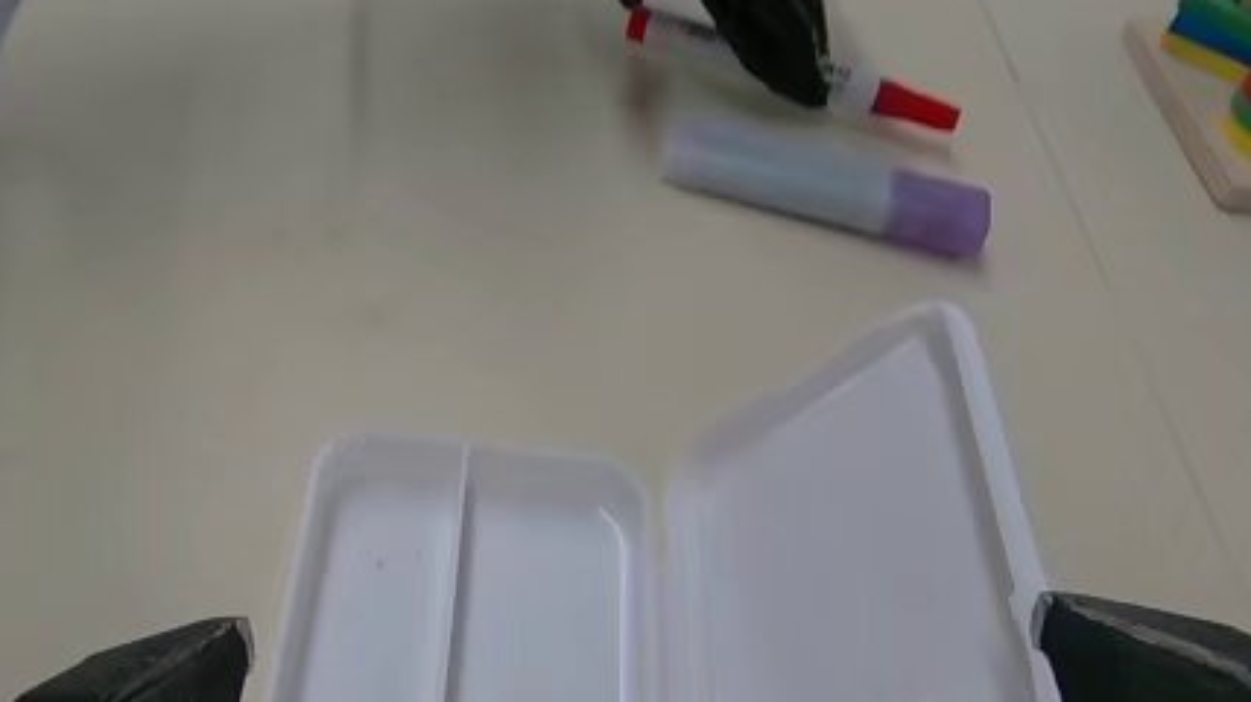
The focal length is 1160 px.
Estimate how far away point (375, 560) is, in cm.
29.6
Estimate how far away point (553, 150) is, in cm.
41.5
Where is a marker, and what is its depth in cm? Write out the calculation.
Pixel: (723, 159)
Endpoints: (666, 140), (988, 225)
Size in the image = sqrt((988 - 666)^2 + (225 - 140)^2) = 333 px
Actual size ≈ 11.5 cm
Depth = focal length * actual size / size in the image = 1160 * 11.5 / 333 = 40.1 cm
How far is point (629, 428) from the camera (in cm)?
33.9
